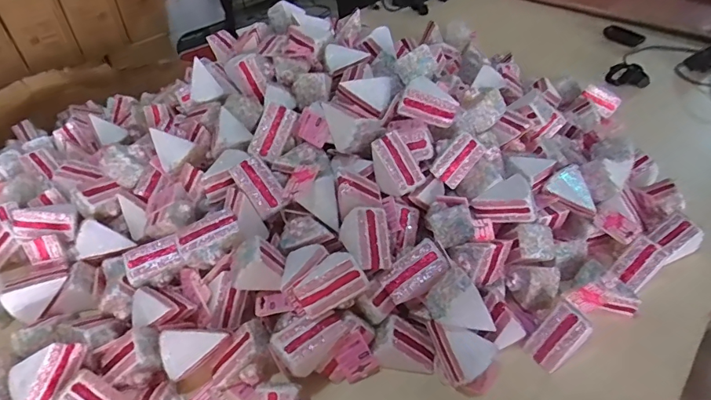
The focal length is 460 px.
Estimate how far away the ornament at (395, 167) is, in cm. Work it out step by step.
Edge pixels: (375, 139), (410, 192)
Physical size ≈ 9.8 cm
Apparent size = √((410 - 375)² + (192 - 139)²) = 64 px
Distance from the camera = focal length · physical size / apparent size = 460 · 9.8 / 64 = 70.4 cm
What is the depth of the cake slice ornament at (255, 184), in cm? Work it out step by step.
Edge pixels: (241, 161), (279, 211)
Physical size ≈ 9.6 cm
Apparent size = √((279 - 241)² + (211 - 161)²) = 63 px
Distance from the camera = focal length · physical size / apparent size = 460 · 9.6 / 63 = 70.1 cm
